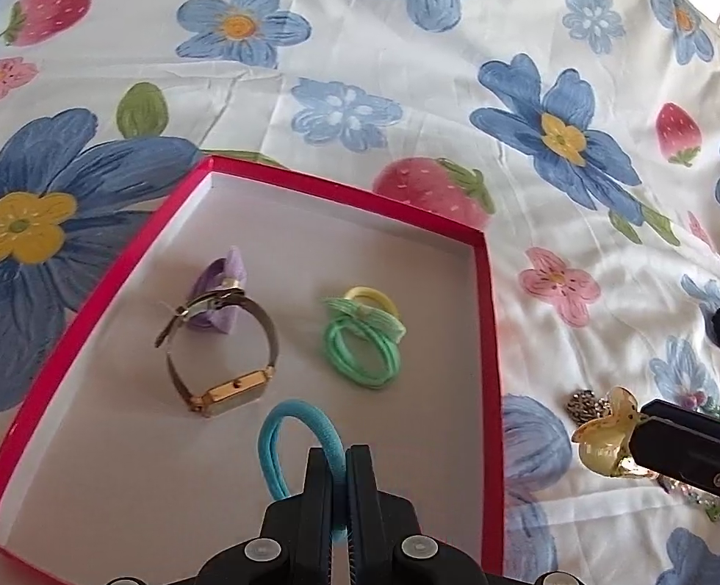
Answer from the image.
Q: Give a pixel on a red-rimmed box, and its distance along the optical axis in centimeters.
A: column 486, row 358, 25.1cm
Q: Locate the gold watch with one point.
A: column 222, row 389
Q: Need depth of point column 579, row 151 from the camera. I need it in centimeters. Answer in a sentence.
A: I'd say 55.7cm.
